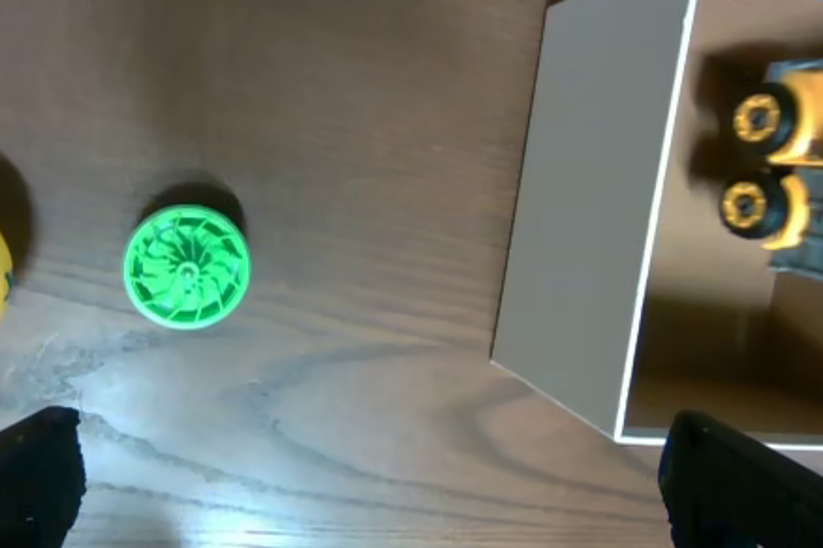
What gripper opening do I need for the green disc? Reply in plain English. Somewhere near 5.1 cm.
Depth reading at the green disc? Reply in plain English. 25.0 cm.
